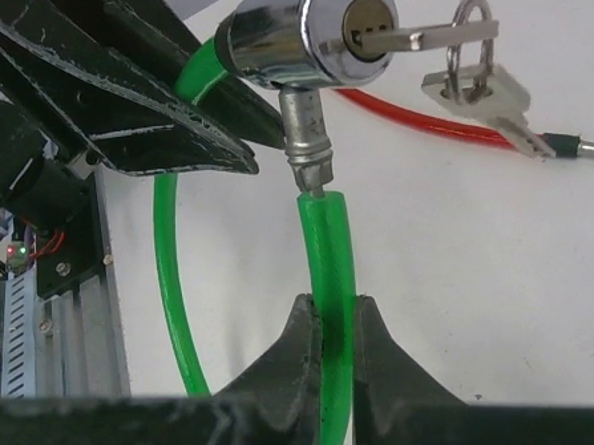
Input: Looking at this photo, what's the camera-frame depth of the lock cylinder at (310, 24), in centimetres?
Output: 10.6
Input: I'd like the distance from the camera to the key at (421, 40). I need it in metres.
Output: 0.104
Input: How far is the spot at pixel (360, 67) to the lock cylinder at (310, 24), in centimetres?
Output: 1.3
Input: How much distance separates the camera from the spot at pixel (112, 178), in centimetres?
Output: 57.3
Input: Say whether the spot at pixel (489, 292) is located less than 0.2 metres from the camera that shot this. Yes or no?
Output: no
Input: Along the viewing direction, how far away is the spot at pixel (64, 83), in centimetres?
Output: 22.0
